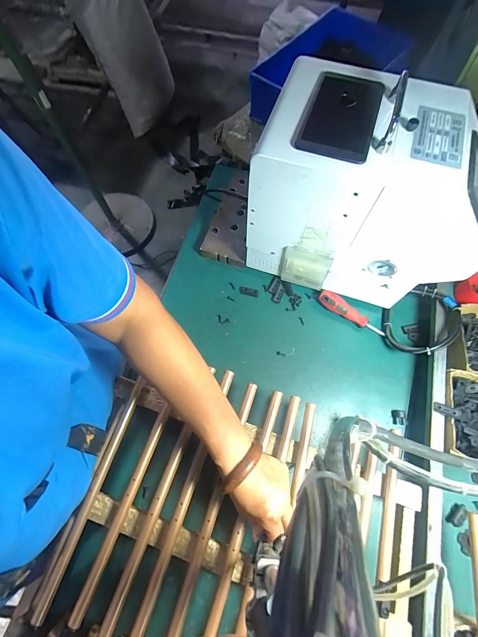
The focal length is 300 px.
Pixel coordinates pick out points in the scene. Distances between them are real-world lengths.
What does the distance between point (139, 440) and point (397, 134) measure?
23.37 inches

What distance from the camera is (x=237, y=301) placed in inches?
24.45

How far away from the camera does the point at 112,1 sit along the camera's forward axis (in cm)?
177.1

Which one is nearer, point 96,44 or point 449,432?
point 449,432

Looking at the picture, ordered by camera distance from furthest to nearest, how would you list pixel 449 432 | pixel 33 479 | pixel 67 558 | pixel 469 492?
pixel 449 432, pixel 67 558, pixel 469 492, pixel 33 479

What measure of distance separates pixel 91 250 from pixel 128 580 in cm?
40.1

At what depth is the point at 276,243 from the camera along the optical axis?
0.526 m

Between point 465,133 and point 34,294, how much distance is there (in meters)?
0.532

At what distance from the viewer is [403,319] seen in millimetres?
606

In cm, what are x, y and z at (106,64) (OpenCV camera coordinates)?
(-85.9, -164.8, 193.8)

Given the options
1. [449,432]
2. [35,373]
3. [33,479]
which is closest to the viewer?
[35,373]

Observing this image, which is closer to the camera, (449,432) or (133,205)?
(449,432)

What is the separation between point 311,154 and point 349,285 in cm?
26.7

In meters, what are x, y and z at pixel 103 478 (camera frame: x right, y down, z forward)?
(-0.204, 0.240, 0.449)

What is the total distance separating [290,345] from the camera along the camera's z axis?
1.904 feet

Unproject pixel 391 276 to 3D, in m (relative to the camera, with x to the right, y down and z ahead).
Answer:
(0.256, -0.071, 0.503)

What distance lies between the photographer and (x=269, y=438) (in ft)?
1.528

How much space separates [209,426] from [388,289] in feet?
1.290

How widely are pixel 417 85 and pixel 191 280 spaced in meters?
0.481

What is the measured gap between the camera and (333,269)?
54.0cm

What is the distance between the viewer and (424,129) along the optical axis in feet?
1.268

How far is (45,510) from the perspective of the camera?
333mm

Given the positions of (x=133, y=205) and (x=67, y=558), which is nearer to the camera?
(x=67, y=558)
